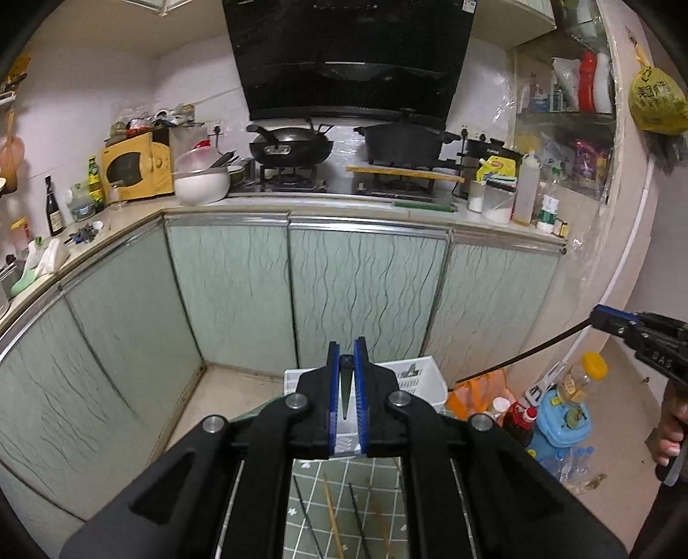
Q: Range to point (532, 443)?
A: 61.9 centimetres.
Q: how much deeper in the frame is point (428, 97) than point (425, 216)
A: 18.0 centimetres.
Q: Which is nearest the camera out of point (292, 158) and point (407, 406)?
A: Point (407, 406).
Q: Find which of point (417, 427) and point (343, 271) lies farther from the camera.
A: Point (343, 271).
